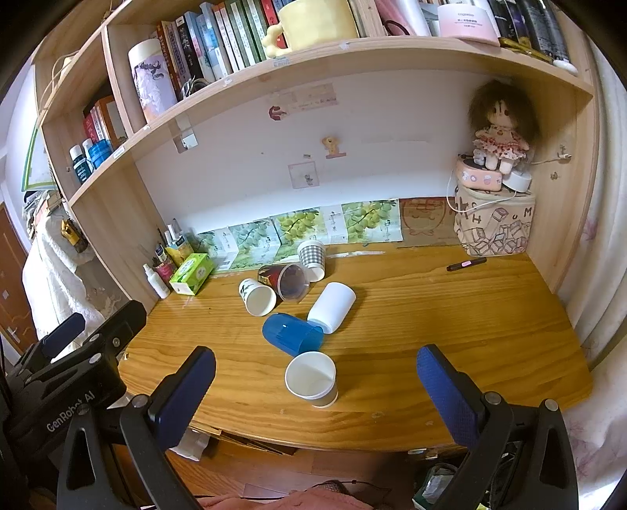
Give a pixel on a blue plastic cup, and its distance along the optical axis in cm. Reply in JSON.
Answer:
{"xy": [292, 334], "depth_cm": 40.5}

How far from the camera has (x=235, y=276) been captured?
679mm

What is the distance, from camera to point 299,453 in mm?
866

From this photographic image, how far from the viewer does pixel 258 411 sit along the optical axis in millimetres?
364

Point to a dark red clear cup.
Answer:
(285, 281)

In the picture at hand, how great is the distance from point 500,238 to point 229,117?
0.74m

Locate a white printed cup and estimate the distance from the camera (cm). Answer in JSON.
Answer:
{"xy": [257, 295], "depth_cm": 51.5}

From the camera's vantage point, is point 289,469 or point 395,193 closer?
point 395,193

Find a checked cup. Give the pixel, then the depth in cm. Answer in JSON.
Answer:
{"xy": [312, 258], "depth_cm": 55.7}

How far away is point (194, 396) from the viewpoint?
0.09 meters

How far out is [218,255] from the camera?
2.628 ft

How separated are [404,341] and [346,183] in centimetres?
41.0

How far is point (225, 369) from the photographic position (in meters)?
0.44

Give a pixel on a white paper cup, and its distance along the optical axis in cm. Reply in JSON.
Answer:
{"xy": [311, 378], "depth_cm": 31.2}

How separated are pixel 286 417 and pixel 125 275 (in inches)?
24.81

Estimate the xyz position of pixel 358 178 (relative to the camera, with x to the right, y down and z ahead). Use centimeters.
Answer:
(10.4, -24.9, 57.2)

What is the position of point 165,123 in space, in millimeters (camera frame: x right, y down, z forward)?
(-225, -227, 251)

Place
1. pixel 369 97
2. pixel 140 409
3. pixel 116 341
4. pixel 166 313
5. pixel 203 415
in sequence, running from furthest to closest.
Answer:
pixel 166 313 > pixel 369 97 > pixel 203 415 > pixel 116 341 > pixel 140 409

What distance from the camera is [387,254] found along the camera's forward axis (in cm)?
59.0

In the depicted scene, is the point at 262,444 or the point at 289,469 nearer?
the point at 262,444

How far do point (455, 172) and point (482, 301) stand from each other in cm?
31.0

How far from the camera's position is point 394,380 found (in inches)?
13.88
